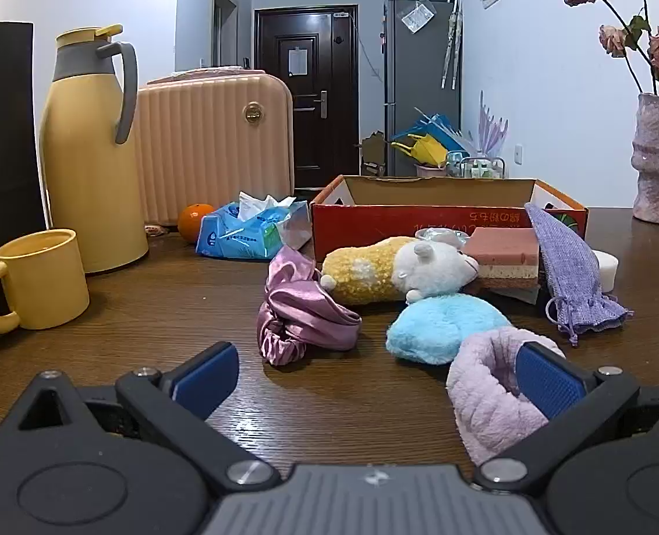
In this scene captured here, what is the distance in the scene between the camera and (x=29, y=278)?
344 millimetres

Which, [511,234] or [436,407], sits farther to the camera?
[511,234]

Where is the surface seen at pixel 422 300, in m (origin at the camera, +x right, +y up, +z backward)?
(0.070, -0.025, -0.327)

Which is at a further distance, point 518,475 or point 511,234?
point 511,234

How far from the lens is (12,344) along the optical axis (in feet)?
1.089

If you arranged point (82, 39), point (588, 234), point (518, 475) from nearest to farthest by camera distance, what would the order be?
point (518, 475)
point (82, 39)
point (588, 234)

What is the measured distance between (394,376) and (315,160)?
15.533 ft

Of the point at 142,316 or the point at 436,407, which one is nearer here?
the point at 436,407

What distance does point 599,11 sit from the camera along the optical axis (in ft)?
3.314

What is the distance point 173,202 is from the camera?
0.656 metres

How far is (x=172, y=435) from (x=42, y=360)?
333 mm

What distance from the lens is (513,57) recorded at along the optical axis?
184.7 centimetres

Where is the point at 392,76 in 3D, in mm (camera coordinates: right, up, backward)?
(438, 1383, -2926)

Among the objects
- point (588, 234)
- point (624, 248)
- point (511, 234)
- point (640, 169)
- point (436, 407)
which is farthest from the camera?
point (640, 169)

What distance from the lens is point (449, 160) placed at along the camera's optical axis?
94.35 inches

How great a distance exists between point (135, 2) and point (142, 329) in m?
2.953

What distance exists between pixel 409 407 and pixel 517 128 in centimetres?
198.3

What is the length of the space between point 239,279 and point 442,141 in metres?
2.454

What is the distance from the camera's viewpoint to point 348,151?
478.2 cm

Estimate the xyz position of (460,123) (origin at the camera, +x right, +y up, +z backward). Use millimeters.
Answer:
(962, 1065, -3005)

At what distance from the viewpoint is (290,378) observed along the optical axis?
30.0 centimetres

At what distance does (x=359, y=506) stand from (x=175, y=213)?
668mm

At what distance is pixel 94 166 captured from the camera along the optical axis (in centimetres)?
46.4
